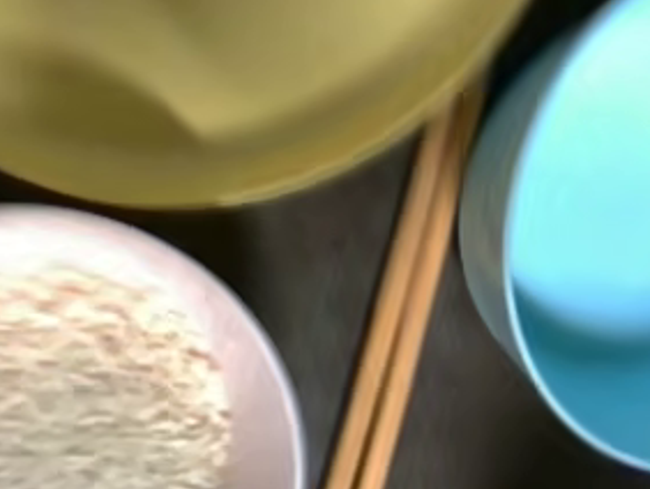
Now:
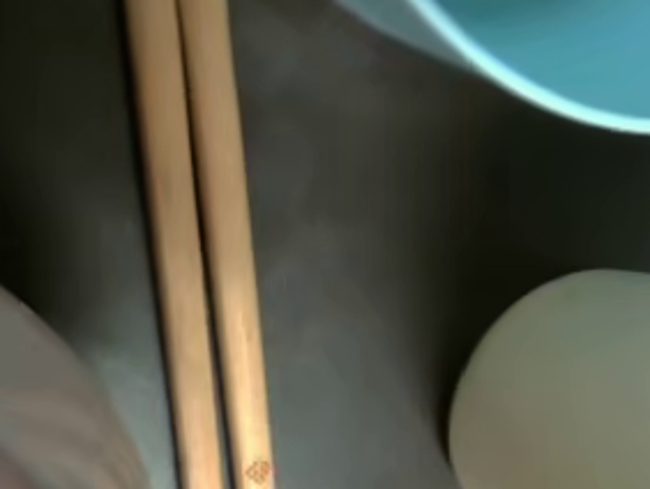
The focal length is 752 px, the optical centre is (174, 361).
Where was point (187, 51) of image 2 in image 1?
[400, 332]
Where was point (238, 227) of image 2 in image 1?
[393, 430]
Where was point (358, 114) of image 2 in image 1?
[479, 391]
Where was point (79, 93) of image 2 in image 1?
[336, 332]
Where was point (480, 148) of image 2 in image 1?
[543, 434]
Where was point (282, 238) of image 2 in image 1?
[412, 444]
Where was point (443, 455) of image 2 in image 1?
out of view
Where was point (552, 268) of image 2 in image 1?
out of view
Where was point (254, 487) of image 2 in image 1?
out of view
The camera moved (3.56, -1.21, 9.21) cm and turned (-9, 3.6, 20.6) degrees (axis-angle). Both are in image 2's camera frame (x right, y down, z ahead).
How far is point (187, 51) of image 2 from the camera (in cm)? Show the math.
Same point in image 1: (400, 332)
Lens distortion: small
Without the rotation = (400, 332) rotated by (9, -3.6, -20.6) degrees = (310, 145)
Disparity in x = 310 - 187 = 123 px
Pixels from centre = 310 - 174 = 136 px
Depth = (focal length * move right - pixels from centre * move ahead) / disparity = (752 * 3.56 - 136 * 9.21) / 123 = (2677.12 - 1252.56) / 123 = 1424.56 / 123 = 11.6 cm
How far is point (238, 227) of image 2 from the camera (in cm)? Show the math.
Same point in image 1: (393, 430)
Lens distortion: small
Without the rotation = (393, 430) rotated by (9, -3.6, -20.6) degrees = (334, 242)
Disparity in x = 334 - 238 = 96 px
Pixels from centre = 334 - 174 = 160 px
Depth = (focal length * move right - pixels from centre * move ahead) / disparity = (752 * 3.56 - 160 * 9.21) / 96 = (2677.12 - 1473.6) / 96 = 1203.52 / 96 = 12.5 cm
